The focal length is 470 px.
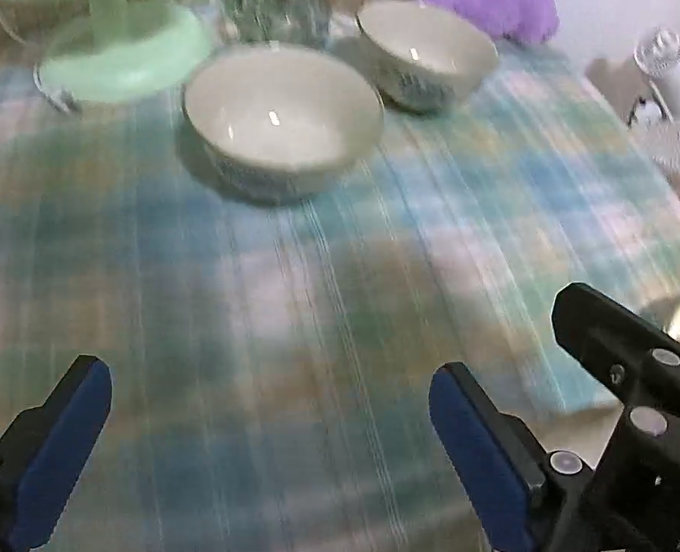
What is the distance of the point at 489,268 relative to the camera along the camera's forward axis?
31.6cm

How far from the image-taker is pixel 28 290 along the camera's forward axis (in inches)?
9.47

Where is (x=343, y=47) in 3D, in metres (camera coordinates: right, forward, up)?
(0.009, 0.429, 0.228)

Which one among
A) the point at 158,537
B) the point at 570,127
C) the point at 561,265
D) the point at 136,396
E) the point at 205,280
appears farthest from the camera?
the point at 570,127

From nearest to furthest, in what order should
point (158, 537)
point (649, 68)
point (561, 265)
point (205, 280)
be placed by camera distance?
point (158, 537) → point (205, 280) → point (561, 265) → point (649, 68)

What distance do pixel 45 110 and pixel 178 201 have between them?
6.55 inches

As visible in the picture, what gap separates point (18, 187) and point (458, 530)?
1.194ft

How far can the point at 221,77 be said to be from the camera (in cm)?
28.2

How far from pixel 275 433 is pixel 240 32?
382mm

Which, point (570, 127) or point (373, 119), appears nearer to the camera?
point (373, 119)

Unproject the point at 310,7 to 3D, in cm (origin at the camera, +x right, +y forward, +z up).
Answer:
(-1.9, 36.5, 23.7)

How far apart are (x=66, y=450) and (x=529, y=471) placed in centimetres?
8.8

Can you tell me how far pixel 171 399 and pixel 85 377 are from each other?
5.90 inches

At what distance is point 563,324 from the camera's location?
126mm

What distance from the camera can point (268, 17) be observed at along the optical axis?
1.202 feet

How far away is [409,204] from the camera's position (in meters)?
0.332

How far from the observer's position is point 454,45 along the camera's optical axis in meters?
0.382

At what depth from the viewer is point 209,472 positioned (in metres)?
0.215

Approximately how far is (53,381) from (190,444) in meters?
0.085

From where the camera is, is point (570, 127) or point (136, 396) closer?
point (136, 396)

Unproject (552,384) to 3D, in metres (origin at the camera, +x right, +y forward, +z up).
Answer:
(0.141, 0.279, -0.072)

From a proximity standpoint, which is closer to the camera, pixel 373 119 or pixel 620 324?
pixel 620 324

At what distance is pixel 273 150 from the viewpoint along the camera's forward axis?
310 millimetres
